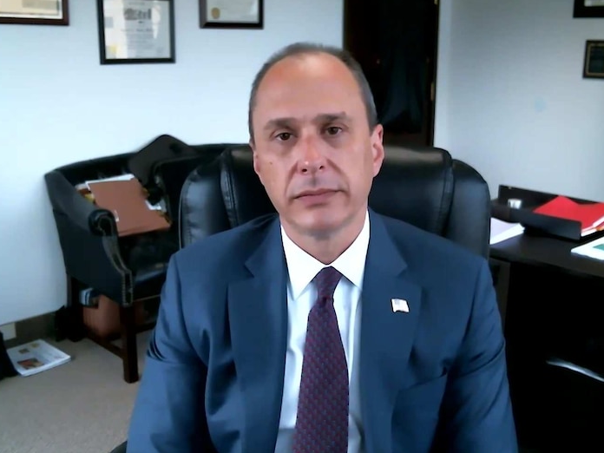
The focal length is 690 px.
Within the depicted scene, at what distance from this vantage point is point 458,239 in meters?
1.43

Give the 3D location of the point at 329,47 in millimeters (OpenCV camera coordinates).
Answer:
(49, -323, 1238)

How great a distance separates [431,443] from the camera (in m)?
1.22

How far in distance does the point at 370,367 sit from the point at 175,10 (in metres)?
2.87

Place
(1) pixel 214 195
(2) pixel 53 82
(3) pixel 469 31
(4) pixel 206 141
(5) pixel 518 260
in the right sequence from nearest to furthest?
(1) pixel 214 195
(5) pixel 518 260
(2) pixel 53 82
(4) pixel 206 141
(3) pixel 469 31

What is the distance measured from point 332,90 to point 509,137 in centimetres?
387

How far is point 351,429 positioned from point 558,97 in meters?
3.79

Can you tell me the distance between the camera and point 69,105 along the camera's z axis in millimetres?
3244

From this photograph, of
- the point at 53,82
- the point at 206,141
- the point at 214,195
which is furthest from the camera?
the point at 206,141

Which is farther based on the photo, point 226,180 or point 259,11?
point 259,11

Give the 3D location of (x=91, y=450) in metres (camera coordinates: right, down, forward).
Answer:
(-0.75, 0.80, 2.48)

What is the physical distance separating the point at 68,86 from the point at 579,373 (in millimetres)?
2503

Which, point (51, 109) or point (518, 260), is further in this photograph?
point (51, 109)

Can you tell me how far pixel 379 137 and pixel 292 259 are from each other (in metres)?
0.29

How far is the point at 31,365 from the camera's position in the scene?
3073 millimetres

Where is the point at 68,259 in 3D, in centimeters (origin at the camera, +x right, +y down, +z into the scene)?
(-108, 15, 320)

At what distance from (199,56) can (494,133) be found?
7.35 feet

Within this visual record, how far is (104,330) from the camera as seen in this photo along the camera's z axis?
331cm

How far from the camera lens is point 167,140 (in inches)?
138

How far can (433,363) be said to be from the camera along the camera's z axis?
117 centimetres

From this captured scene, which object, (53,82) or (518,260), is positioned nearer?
(518,260)

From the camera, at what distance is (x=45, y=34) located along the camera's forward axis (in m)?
3.10

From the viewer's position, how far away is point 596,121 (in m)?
4.24
